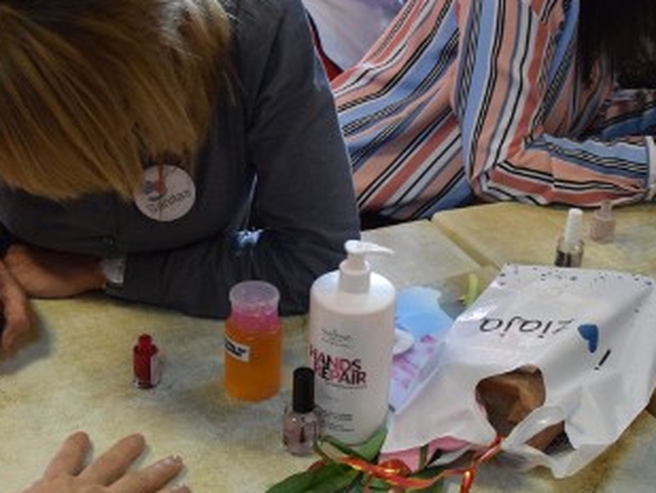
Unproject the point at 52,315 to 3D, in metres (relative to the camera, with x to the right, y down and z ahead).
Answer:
(-0.30, 0.07, 1.27)

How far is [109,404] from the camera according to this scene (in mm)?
1130

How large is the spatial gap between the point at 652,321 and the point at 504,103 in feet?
1.53

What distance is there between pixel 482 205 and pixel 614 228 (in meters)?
0.19

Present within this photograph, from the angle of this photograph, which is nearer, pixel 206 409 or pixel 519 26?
pixel 206 409

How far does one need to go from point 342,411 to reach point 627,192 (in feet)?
2.15

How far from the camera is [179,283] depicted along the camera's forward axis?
1.26 metres

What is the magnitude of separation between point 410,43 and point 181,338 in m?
0.65

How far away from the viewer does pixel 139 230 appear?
1.27 metres

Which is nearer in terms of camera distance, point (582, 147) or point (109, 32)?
point (109, 32)

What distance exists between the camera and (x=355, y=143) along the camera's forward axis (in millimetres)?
1672

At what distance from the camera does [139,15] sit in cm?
103

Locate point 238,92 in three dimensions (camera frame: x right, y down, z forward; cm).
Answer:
(-10, -17, 123)

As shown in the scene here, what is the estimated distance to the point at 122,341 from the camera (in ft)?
4.03

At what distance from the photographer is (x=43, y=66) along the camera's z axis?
984mm

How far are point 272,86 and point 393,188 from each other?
0.47 meters

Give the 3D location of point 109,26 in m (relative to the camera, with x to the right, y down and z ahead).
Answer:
(-0.19, -0.19, 1.01)

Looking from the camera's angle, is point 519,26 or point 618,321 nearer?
point 618,321

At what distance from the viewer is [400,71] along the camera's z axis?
1686 mm

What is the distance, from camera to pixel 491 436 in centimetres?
105

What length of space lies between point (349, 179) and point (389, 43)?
0.50 meters
